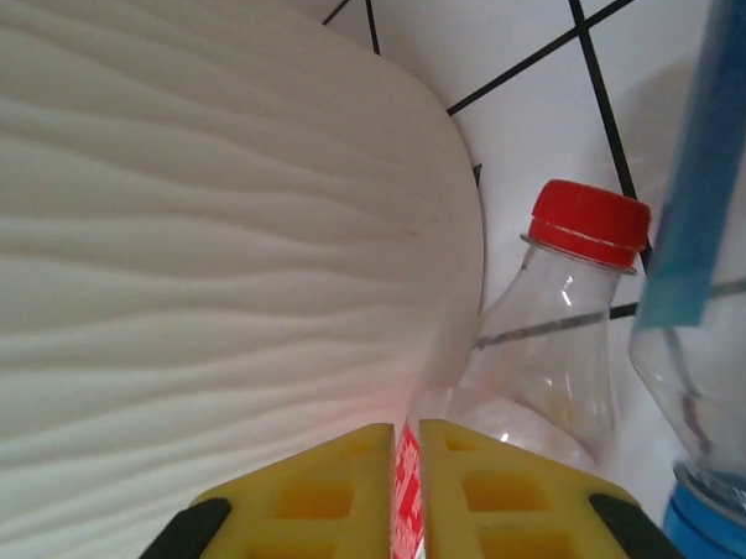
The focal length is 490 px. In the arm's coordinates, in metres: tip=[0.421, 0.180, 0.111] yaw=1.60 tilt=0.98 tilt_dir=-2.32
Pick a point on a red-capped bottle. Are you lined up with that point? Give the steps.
Red-capped bottle: at (558, 337)
Where the gripper would land if it went straight down: (620, 400)
Gap right in the image ≈ -0.016 m
Gap up in the image ≈ 0.021 m
Image right, in the arm's axes = (cos(yaw), sin(yaw)) = (cos(1.60), sin(1.60)) = (-0.029, 1.000)
Image up, in the arm's axes = (-sin(yaw), cos(yaw)) = (-1.000, -0.029)
Move = gap right × image right + gap up × image up = -0.016 × (-0.029, 1.000) + 0.021 × (-1.000, -0.029) = (-0.021, -0.017) m
Target = tip + move = (0.421, 0.180) + (-0.021, -0.017) = (0.400, 0.163) m
Distance to move = √((-0.021)² + (-0.017)²) = 0.027 m
Lined up (within 0.02 m)? 0.027 ≥ 0.02, so no
